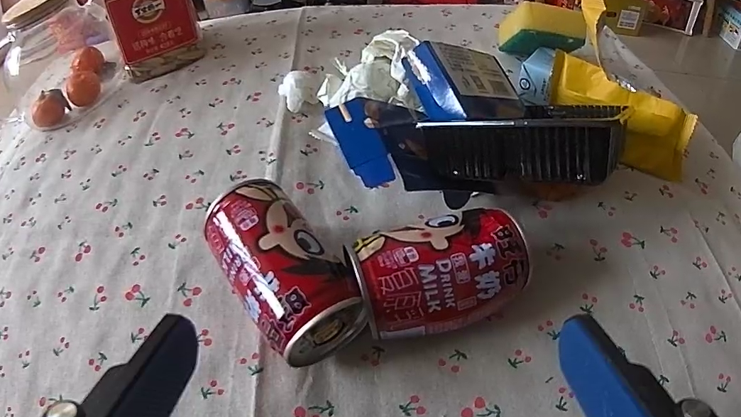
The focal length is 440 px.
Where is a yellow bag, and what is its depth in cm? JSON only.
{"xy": [661, 129], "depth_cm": 26.9}
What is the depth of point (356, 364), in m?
0.205
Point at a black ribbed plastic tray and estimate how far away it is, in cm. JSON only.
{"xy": [558, 142], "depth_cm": 19.3}
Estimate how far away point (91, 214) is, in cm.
27.0
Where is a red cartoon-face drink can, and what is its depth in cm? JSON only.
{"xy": [302, 296], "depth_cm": 17.6}
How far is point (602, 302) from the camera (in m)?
0.222
